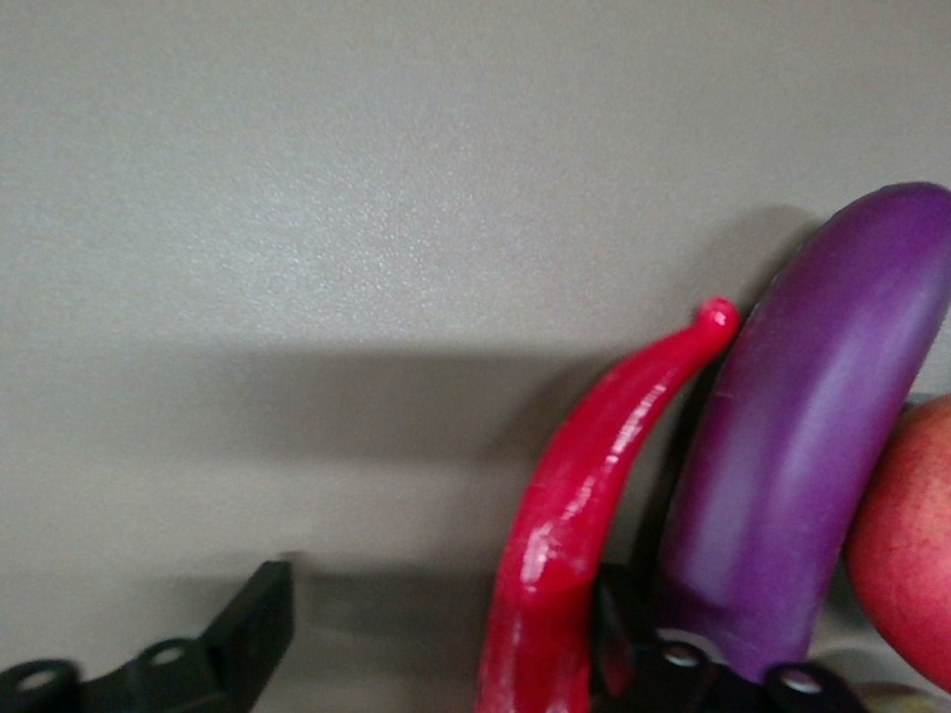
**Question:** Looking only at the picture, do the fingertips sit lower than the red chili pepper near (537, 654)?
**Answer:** no

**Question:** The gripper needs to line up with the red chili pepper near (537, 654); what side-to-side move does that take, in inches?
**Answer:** right 0.9 in

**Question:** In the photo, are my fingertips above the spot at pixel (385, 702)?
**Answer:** yes

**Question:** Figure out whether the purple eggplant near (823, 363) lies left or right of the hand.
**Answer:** right

